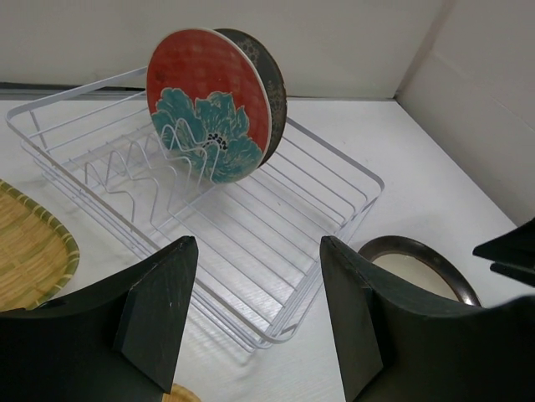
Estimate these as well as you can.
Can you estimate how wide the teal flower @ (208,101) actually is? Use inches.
Approximately 7.2 inches.
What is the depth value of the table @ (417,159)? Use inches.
Estimated at 30.5 inches.
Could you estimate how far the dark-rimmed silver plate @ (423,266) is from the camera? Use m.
About 0.528 metres from the camera.
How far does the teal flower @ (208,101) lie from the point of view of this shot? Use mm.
It's 452 millimetres away.
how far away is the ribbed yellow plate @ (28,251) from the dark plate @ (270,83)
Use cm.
Roughly 34.9 centimetres.
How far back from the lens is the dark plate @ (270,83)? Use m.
That's 0.410 metres.
